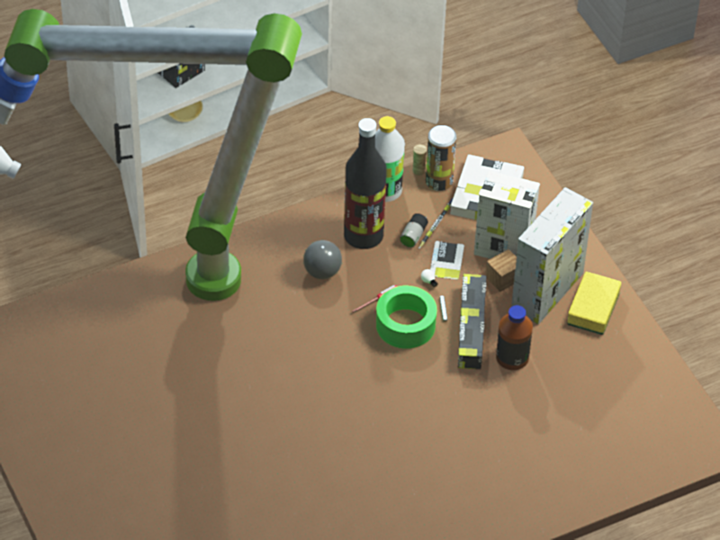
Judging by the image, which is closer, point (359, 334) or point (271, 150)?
point (359, 334)

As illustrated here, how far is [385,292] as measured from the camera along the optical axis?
15.801 feet

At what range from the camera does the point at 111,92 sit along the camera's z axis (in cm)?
581.7

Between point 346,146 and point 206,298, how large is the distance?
127.8 cm

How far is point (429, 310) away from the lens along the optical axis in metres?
4.791

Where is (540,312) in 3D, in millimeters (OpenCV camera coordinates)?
(330, 78, 4812)

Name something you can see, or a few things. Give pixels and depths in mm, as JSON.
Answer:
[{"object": "ball", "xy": [322, 259], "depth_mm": 4843}, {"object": "can", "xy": [440, 157], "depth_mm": 4967}]

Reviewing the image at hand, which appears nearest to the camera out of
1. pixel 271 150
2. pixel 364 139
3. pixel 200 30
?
pixel 200 30

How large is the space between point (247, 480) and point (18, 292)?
131.9 cm

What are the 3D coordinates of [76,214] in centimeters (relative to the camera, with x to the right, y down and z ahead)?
(-63.4, -12.4, 590.2)

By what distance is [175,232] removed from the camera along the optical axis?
5.875m

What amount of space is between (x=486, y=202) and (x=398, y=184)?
24.1cm

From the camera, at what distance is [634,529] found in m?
5.386

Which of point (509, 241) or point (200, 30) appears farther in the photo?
point (509, 241)

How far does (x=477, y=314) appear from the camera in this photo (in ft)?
15.744

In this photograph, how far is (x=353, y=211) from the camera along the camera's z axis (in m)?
4.872

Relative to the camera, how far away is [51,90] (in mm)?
6148

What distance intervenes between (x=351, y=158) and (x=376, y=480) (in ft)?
1.991
